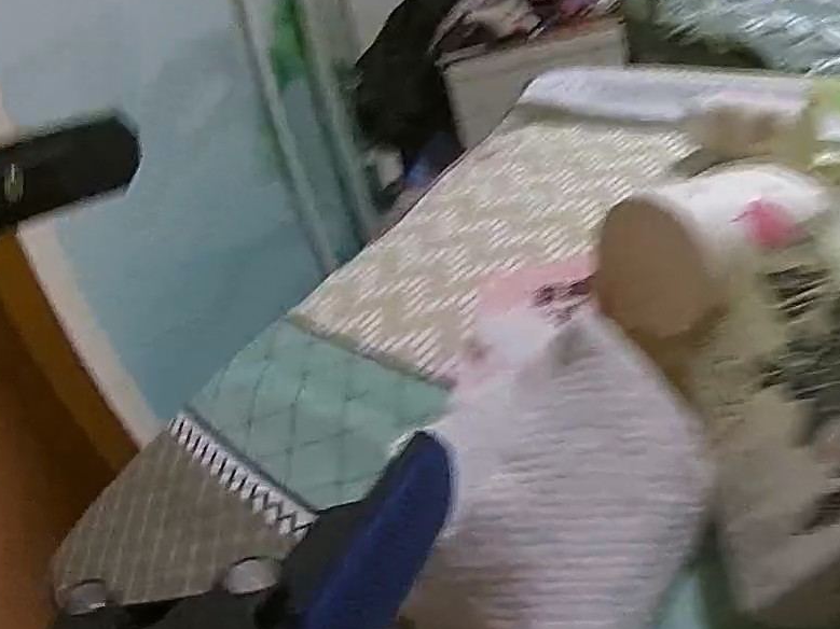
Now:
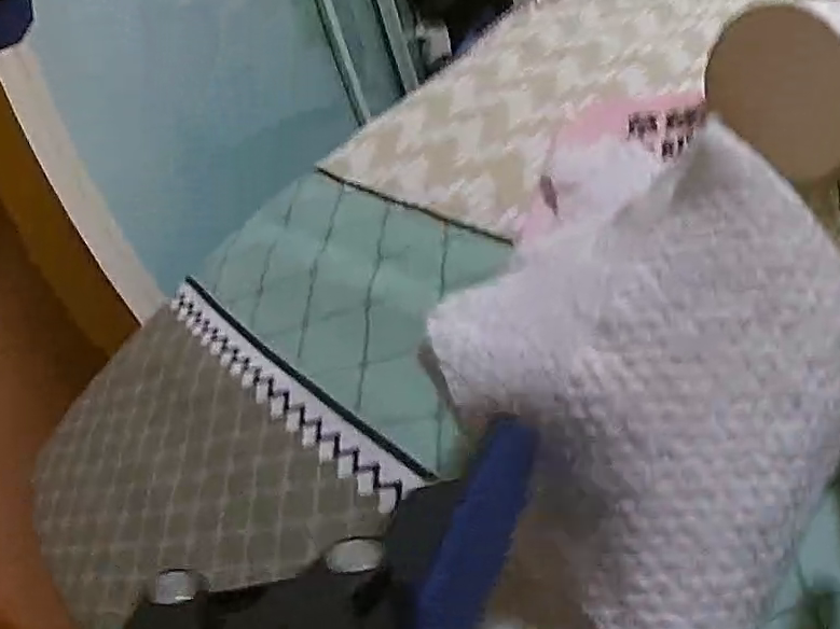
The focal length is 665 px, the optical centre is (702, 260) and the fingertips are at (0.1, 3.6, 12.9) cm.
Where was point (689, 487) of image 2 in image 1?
[567, 561]
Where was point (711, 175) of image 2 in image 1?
[579, 347]
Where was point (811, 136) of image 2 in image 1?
[670, 302]
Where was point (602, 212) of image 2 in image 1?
[511, 370]
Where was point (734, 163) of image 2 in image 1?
[595, 338]
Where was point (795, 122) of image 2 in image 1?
[656, 292]
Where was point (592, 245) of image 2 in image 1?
[502, 398]
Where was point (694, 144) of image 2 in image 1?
[574, 319]
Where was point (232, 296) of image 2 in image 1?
[226, 425]
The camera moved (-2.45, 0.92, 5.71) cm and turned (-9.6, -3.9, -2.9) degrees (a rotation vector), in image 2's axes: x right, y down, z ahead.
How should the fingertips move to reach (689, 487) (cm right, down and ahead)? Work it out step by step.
Match in image 1: (567, 561)
Lens distortion: too large to triangulate
Depth ≈ 11.2 cm
Right of the camera ≈ -0.2 cm
Down from the camera ≈ 4.0 cm
Offset = (right, down, depth) - fingertips = (-0.2, 4.0, 11.2) - (0.1, 3.6, 12.9) = (-0.3, 0.4, -1.7) cm
Between the fingers? yes
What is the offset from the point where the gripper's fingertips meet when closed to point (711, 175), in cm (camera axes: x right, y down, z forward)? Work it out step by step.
Match in image 1: (579, 347)
Lens distortion: small
Corrected for the turn = (579, 347) rotated by (9.6, 3.9, 2.9) degrees = (625, 230)
Disparity in x = 625 - 711 = -86 px
Pixels from centre = 625 - 702 = -77 px
Depth = (focal length × move right - pixels from centre × move ahead) / disparity = (665 × (-2.45) - (-77) × 5.71) / (-86) = (-1629.25 - (-439.67)) / (-86) = -1189.58 / (-86) = 13.8 cm
Right of the camera = (x - centre x) × depth / focal length = (711 - 702) × 13.8 / 665 = 0.2 cm
Down from the camera = (y - centre y) × depth / focal length = (175 - 260) × 13.8 / 665 = -1.8 cm
Offset = (right, down, depth) - fingertips = (0.2, -1.8, 13.8) - (0.1, 3.6, 12.9) = (0.1, -5.4, 0.9) cm
Between the fingers? no
